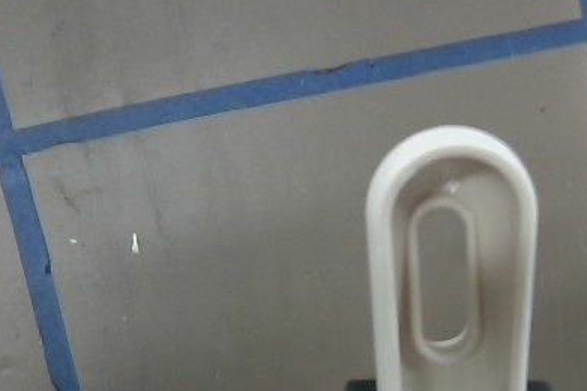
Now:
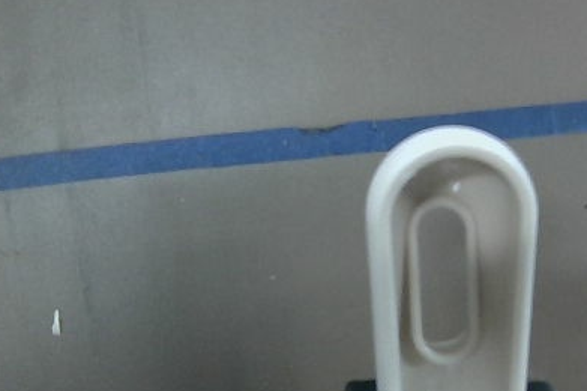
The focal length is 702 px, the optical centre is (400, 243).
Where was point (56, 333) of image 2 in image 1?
[135, 251]
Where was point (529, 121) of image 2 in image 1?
[490, 47]
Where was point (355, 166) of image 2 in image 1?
[359, 95]
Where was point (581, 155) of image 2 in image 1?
[533, 70]
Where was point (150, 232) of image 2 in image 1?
[203, 163]
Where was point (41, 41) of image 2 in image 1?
[102, 20]
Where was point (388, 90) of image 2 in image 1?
[378, 34]
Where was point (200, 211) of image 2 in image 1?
[241, 143]
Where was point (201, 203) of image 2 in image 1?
[241, 137]
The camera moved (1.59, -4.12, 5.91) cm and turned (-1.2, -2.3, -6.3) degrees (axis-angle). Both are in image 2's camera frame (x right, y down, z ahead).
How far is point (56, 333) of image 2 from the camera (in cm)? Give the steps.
In image 1: (135, 251)
Lens distortion: small
Without the rotation = (135, 251) rotated by (1.2, 2.3, 6.3) degrees = (168, 209)
Disparity in y = 209 - 333 = -124 px
Pixels from centre = 209 - 243 = -34 px
Depth = (focal length * move down - pixels from centre * move ahead) / disparity = (702 * (-4.12) - (-34) * 5.91) / (-124) = (-2892.24 - (-200.94)) / (-124) = -2691.3 / (-124) = 21.7 cm
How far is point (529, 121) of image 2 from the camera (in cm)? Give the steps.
In image 1: (490, 47)
Lens distortion: small
Without the rotation = (490, 47) rotated by (1.2, 2.3, 6.3) degrees = (541, 43)
Disparity in y = 43 - 121 = -78 px
Pixels from centre = 43 - 243 = -200 px
Depth = (focal length * move down - pixels from centre * move ahead) / disparity = (702 * (-4.12) - (-200) * 5.91) / (-78) = (-2892.24 - (-1182)) / (-78) = -1710.24 / (-78) = 21.9 cm
